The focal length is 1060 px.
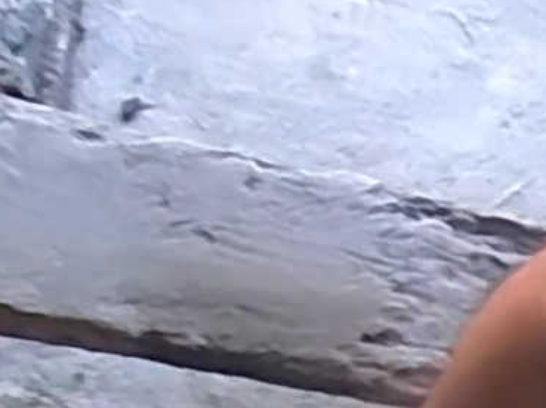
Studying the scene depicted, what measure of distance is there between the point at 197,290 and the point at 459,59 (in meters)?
0.508

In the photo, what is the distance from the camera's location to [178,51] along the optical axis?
1232 mm

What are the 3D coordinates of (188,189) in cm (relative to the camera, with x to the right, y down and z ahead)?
(-7.1, -1.2, 88.4)

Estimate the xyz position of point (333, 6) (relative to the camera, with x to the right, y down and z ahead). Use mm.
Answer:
(72, -235, 1256)

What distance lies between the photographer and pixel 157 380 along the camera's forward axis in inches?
41.61

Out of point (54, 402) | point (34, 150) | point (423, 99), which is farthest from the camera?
point (423, 99)

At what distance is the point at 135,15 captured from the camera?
4.124 ft

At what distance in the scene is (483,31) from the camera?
1.243 meters

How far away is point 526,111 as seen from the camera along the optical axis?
1199 millimetres

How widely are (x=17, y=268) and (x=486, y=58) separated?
638 mm

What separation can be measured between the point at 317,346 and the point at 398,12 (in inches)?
19.88

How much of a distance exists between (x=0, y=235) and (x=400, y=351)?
0.355 metres

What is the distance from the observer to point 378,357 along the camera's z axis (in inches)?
36.23

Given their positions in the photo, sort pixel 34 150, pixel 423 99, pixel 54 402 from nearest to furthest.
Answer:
pixel 34 150
pixel 54 402
pixel 423 99

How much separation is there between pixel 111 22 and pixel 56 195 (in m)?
0.447

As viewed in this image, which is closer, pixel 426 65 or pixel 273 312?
pixel 273 312

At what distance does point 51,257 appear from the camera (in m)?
0.834

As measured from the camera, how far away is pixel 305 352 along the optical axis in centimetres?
89.5

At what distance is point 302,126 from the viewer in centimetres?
118.4

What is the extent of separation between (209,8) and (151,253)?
490 millimetres

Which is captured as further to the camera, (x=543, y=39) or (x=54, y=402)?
(x=543, y=39)

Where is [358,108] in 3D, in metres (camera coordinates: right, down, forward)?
(0.097, -0.108, 1.193)
